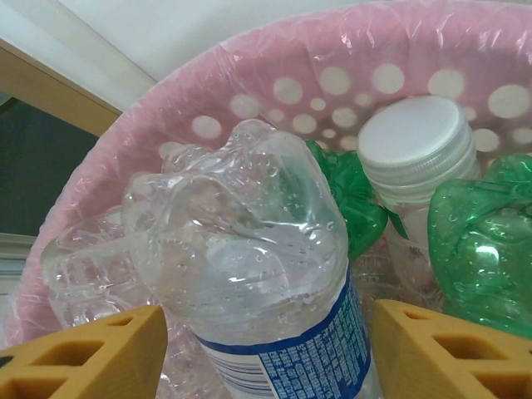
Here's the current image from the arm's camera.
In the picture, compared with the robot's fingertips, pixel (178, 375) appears lower.
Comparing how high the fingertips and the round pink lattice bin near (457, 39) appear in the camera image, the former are lower.
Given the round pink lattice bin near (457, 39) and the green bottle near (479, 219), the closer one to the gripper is the green bottle.
